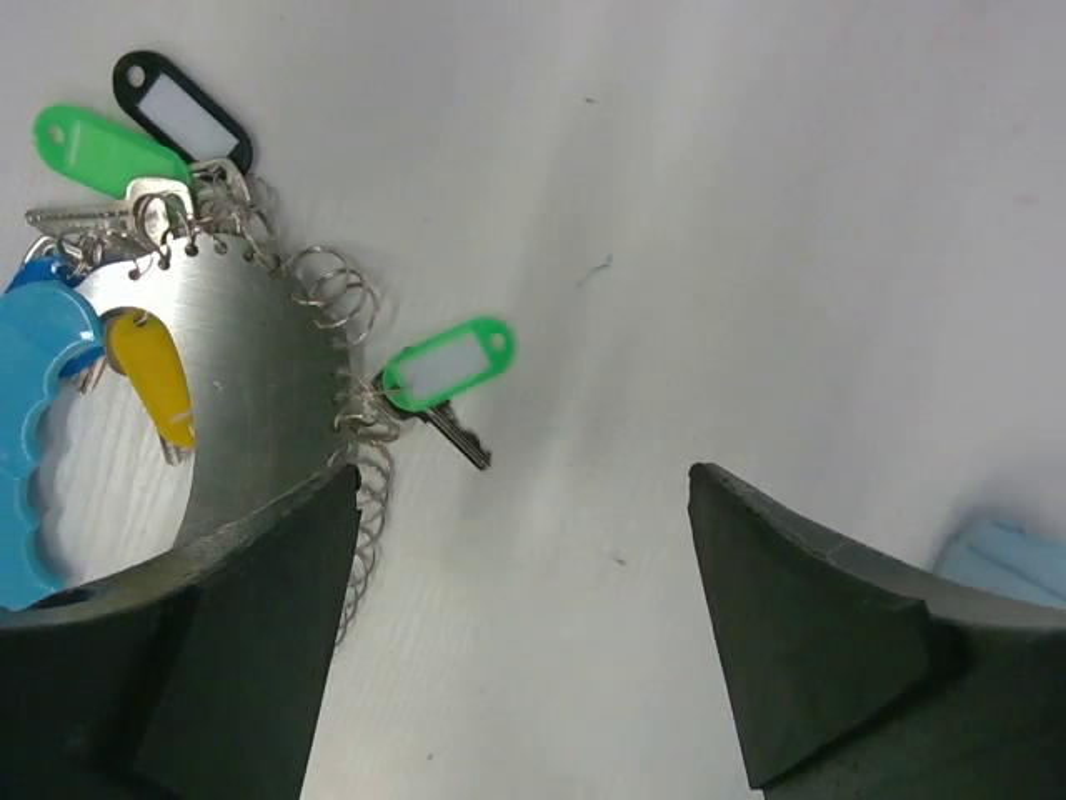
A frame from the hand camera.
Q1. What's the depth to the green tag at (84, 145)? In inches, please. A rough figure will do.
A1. Approximately 8 in

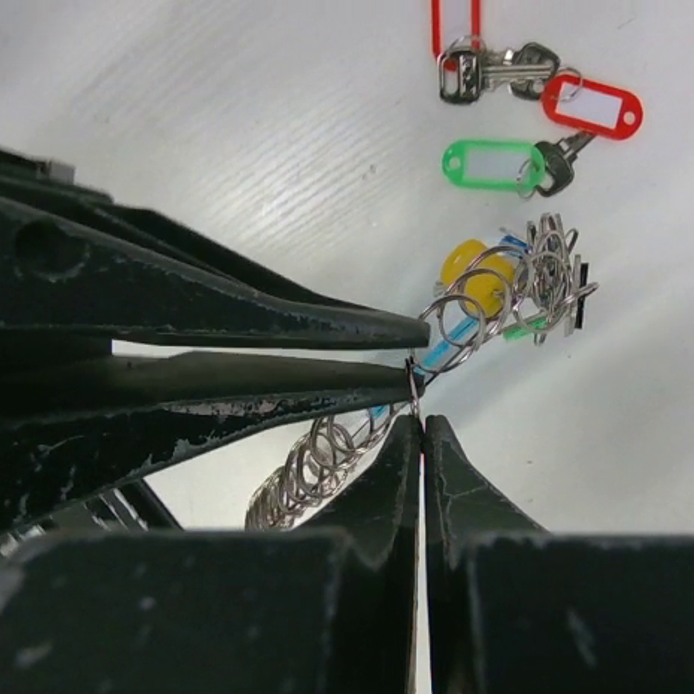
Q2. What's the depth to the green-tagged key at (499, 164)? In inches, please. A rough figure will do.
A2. Approximately 11 in

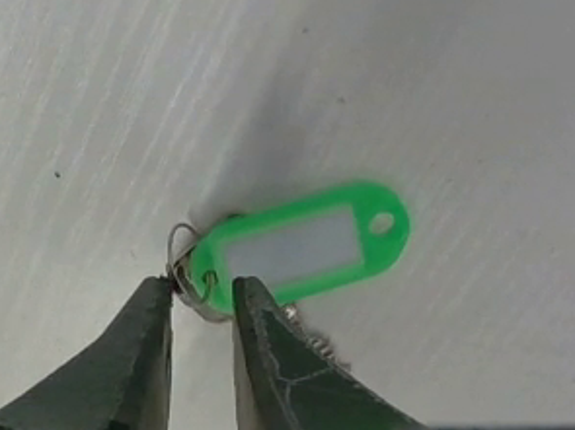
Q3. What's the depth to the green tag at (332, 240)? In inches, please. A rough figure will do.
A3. Approximately 7 in

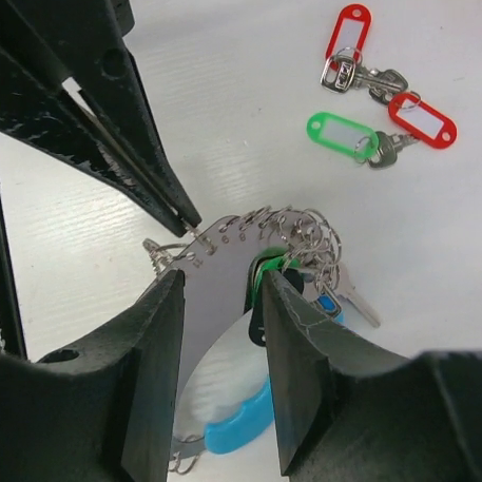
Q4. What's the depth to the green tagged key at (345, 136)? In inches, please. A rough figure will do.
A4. Approximately 11 in

